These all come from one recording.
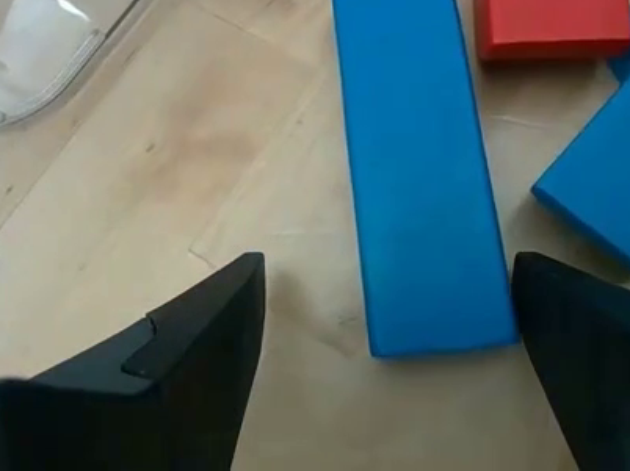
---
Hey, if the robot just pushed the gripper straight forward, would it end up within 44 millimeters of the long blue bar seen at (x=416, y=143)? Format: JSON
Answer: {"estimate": true}
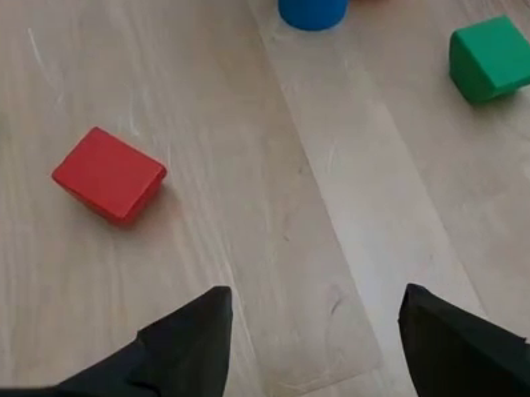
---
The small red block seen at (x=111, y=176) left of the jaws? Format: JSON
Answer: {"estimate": true}
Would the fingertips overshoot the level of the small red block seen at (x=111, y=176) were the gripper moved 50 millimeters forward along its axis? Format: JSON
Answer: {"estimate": false}
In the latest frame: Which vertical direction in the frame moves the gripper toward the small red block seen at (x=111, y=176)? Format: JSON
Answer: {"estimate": "up"}
